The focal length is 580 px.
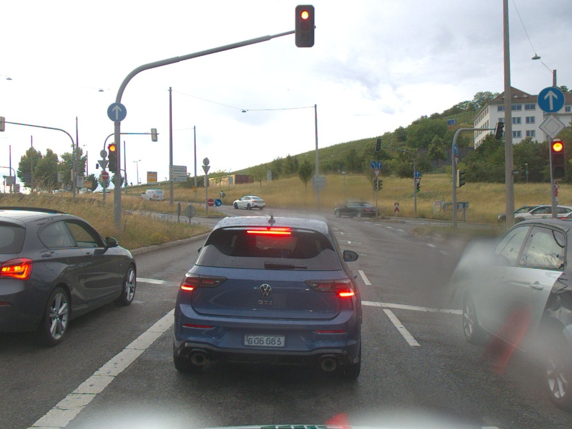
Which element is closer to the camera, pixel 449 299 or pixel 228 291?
pixel 228 291

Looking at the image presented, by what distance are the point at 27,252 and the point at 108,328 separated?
6.04ft

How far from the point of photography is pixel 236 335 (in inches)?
189

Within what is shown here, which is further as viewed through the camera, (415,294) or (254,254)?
(415,294)

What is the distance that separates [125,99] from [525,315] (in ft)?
49.0

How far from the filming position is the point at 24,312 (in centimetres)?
574

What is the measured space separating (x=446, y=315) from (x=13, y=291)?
6.32 metres

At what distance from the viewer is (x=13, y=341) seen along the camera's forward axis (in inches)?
240

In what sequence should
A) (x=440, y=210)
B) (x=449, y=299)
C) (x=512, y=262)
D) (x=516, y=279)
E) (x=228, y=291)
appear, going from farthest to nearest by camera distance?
(x=440, y=210) > (x=449, y=299) > (x=512, y=262) > (x=516, y=279) > (x=228, y=291)

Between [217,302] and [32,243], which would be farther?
[32,243]

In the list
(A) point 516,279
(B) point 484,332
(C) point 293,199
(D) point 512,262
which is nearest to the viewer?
(A) point 516,279

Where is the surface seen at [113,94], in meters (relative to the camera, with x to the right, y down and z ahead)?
(-5.42, -3.58, 17.99)

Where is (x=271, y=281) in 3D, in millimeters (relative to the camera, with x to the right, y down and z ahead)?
(-122, 530, 4817)

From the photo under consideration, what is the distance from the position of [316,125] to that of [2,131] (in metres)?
37.0

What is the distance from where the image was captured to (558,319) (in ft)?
16.0

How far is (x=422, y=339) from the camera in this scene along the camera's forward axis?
23.6 feet

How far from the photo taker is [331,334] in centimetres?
481

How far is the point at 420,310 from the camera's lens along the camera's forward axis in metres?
9.46

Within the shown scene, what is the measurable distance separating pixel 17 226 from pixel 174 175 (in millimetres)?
53060

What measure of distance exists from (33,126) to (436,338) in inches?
1551

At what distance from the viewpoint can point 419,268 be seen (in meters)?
16.4

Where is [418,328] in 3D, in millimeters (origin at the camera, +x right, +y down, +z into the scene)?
(1795, 1469, 7883)

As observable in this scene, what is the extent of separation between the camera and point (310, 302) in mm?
4855
